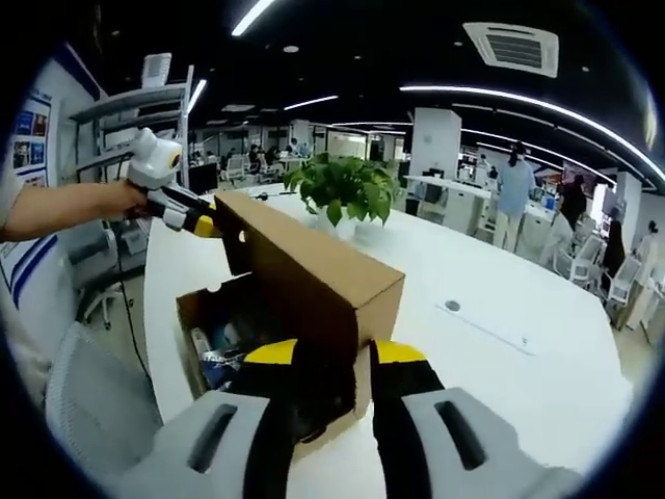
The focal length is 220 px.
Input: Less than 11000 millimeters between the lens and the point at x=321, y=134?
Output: Yep.
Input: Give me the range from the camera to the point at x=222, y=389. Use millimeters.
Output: 189
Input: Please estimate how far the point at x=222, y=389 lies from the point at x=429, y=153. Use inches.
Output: 236.2
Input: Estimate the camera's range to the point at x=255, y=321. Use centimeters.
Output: 33.9
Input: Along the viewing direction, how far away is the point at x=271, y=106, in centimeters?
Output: 550.8
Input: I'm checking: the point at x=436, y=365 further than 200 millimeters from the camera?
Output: Yep.
